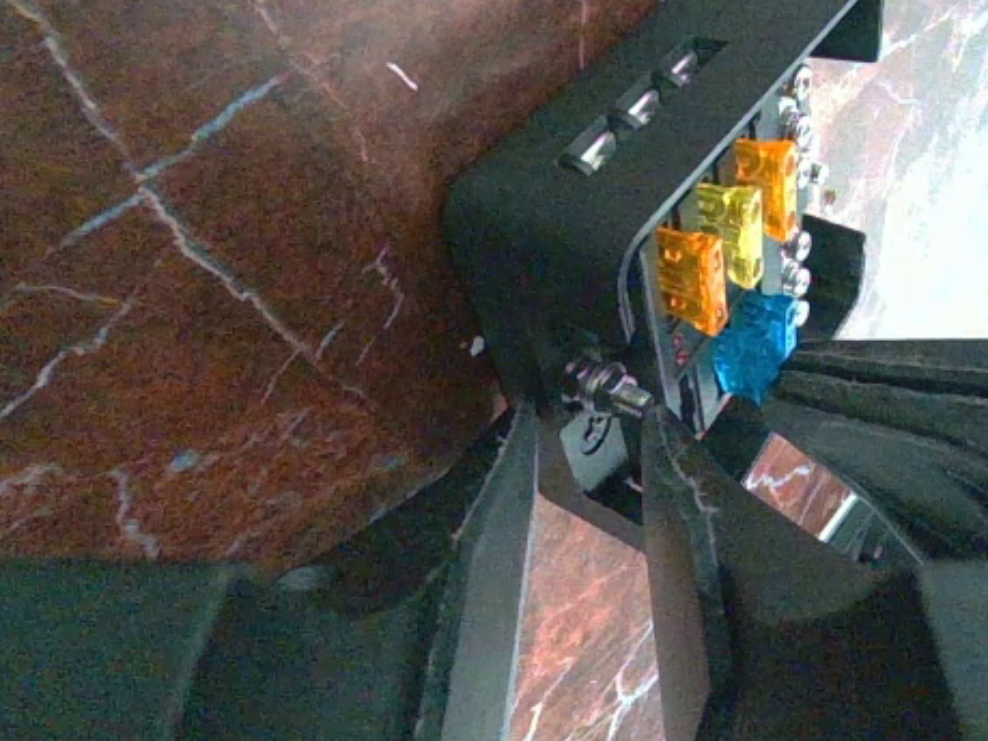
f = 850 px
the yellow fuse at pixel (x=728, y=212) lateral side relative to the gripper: right
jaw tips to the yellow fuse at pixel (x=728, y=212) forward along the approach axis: 15 mm
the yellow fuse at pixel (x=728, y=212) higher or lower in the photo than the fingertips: higher
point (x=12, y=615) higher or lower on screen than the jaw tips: lower
